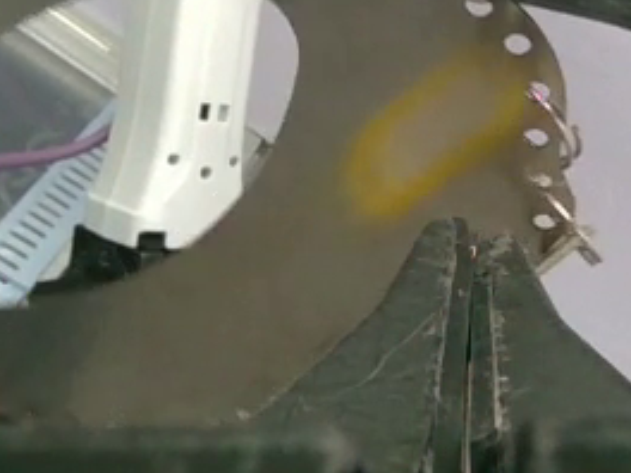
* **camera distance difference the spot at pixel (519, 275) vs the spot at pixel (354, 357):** 0.022 metres
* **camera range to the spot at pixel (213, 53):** 0.494 metres
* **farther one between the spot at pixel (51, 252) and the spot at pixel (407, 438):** the spot at pixel (51, 252)
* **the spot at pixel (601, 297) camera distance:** 0.864 metres
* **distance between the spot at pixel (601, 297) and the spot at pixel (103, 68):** 0.441 metres
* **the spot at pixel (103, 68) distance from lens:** 0.789 metres
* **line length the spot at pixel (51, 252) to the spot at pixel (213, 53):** 0.226 metres
